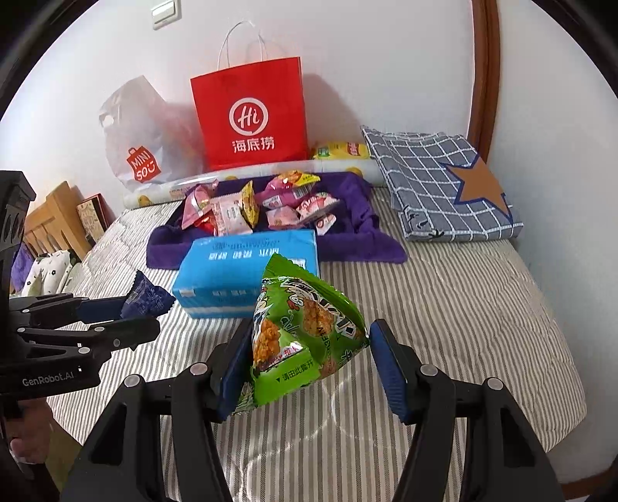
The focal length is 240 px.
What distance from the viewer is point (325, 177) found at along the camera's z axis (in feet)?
1.436

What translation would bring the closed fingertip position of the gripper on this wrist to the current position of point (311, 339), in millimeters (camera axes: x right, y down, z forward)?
(-2, -6, -39)

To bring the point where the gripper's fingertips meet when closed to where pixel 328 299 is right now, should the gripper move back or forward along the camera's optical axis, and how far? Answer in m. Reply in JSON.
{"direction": "back", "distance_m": 0.019}

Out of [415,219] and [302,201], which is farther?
[302,201]

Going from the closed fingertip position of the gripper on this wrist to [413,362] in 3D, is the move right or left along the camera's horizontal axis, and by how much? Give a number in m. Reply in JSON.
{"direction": "right", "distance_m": 0.035}

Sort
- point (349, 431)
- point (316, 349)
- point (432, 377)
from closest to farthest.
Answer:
point (432, 377)
point (316, 349)
point (349, 431)

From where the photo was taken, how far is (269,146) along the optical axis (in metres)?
0.455

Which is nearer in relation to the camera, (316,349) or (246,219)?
(316,349)

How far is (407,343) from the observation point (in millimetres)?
221

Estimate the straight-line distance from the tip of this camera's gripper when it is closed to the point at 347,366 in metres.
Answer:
0.106

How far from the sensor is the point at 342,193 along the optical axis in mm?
408

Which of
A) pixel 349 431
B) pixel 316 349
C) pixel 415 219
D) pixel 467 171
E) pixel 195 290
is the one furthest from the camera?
pixel 467 171

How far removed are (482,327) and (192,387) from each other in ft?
0.948

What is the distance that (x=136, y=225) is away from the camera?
1.409 feet

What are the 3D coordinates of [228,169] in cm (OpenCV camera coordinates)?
(-17.9, -19.5, 45.0)

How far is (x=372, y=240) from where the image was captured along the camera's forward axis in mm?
296

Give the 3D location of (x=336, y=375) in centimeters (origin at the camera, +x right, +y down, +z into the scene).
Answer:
(2.1, 10.6, 20.4)

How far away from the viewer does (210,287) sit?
0.218m

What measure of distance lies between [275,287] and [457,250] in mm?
321

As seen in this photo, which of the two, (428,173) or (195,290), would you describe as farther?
(428,173)

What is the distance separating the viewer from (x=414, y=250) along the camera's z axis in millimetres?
323

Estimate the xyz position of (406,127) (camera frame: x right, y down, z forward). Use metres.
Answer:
(0.243, -0.352, 0.513)

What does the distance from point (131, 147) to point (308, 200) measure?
0.456 metres

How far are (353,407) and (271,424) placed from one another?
7.4cm

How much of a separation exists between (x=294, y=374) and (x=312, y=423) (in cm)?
13.8

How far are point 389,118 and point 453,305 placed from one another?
488mm

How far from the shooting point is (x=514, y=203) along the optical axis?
16.22 inches
